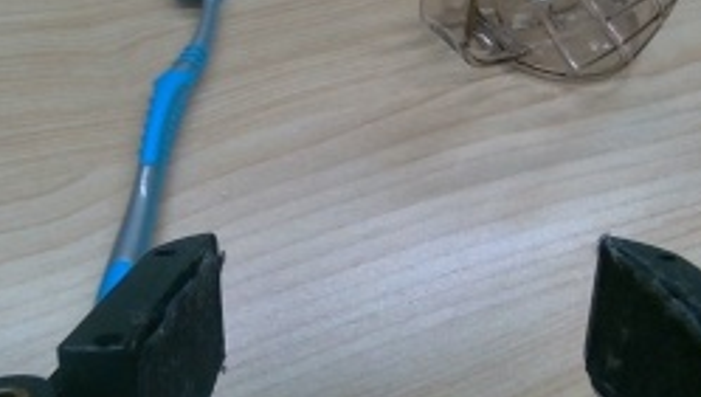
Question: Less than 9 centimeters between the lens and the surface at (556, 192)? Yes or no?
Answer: no

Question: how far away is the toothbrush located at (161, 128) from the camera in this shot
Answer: about 17.6 centimeters

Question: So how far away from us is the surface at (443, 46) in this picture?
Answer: about 22.3 centimeters

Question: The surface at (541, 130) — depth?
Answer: about 20.4 centimeters

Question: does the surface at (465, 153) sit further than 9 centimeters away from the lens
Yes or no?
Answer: yes

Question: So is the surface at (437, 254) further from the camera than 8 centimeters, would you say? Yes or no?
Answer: yes

